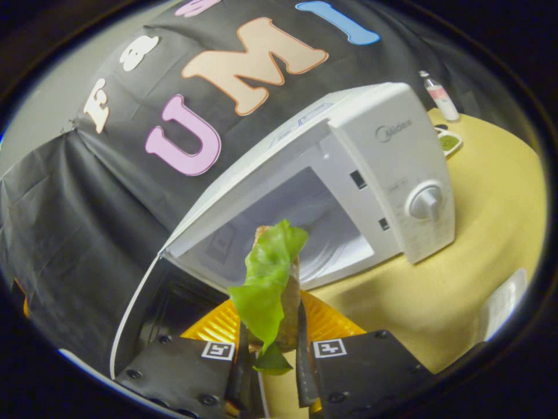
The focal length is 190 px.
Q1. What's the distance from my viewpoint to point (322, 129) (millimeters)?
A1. 144 mm.

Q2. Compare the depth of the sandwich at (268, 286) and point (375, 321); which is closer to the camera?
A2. The sandwich at (268, 286).

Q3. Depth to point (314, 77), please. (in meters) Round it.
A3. 0.38 m.

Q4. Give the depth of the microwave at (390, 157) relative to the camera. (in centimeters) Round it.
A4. 12 cm.

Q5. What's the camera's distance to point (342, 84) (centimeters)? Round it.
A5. 38 cm.

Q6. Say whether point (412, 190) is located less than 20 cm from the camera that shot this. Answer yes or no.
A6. Yes.

